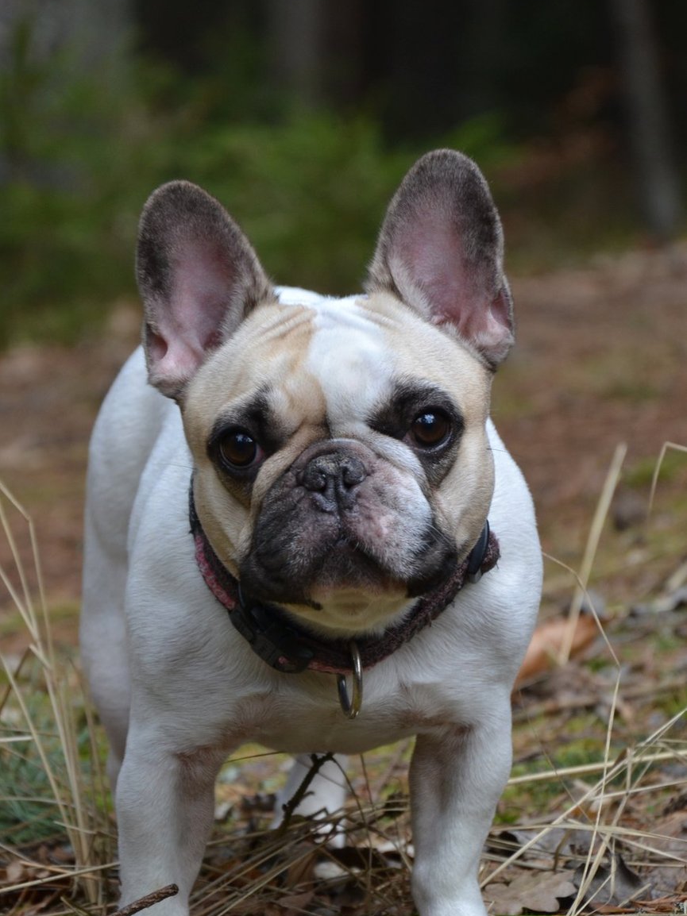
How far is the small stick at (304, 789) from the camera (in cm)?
323.2
